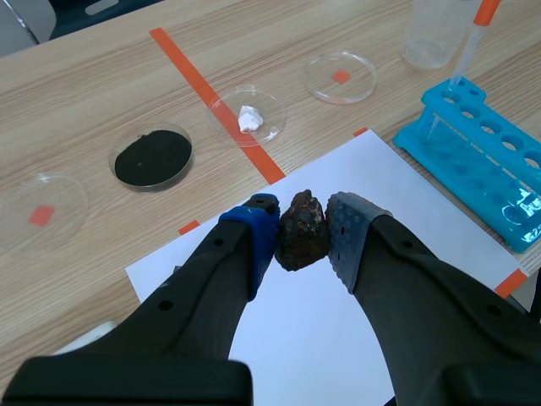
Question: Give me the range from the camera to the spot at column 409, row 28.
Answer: 42.4 cm.

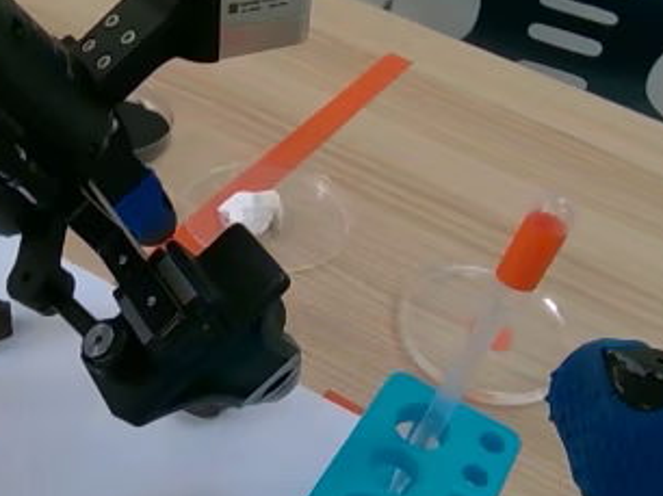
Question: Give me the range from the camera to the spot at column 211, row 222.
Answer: 45.6 cm.

